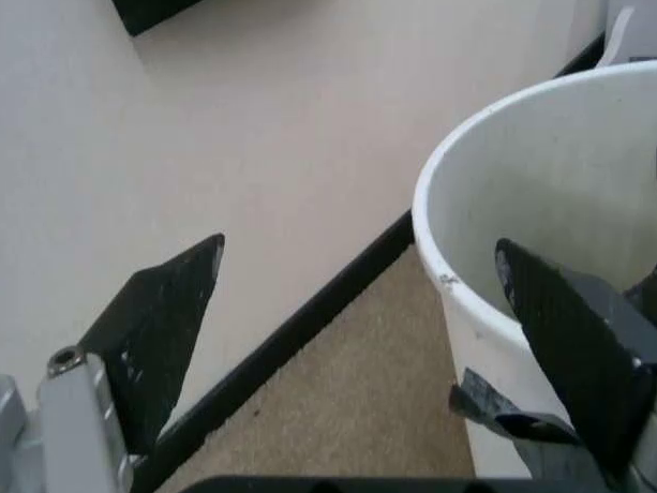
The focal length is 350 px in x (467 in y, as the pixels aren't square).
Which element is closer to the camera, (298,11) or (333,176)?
(298,11)

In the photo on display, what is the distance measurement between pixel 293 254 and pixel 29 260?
0.314m

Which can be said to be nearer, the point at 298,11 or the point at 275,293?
the point at 298,11

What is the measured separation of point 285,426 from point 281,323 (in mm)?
118

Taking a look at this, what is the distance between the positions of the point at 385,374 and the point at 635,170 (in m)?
0.337

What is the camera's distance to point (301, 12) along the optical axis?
1.484 ft

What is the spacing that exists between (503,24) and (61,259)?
770mm

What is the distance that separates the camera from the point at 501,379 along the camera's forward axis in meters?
0.197

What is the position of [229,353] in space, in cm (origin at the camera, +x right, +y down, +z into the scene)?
(-14.8, 12.0, 51.9)

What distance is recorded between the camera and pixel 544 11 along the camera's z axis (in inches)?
28.50

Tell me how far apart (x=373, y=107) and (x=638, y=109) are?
33.5 centimetres

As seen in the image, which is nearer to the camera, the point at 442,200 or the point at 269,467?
the point at 442,200

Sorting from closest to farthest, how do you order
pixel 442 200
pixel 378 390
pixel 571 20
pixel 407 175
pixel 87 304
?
pixel 442 200 → pixel 87 304 → pixel 378 390 → pixel 407 175 → pixel 571 20

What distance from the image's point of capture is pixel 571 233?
329mm

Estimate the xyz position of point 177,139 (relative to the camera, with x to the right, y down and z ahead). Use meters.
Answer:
(-0.179, -0.095, 0.410)

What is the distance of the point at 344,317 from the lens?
23.44 inches

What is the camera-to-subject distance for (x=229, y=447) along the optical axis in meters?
0.500

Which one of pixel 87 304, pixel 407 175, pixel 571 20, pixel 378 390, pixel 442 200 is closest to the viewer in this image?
pixel 442 200

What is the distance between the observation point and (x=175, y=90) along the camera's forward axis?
0.397 m

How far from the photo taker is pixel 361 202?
23.01 inches

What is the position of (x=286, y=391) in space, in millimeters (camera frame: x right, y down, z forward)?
(-64, 169, 534)

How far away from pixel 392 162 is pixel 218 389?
396 mm

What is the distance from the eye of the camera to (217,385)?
519mm
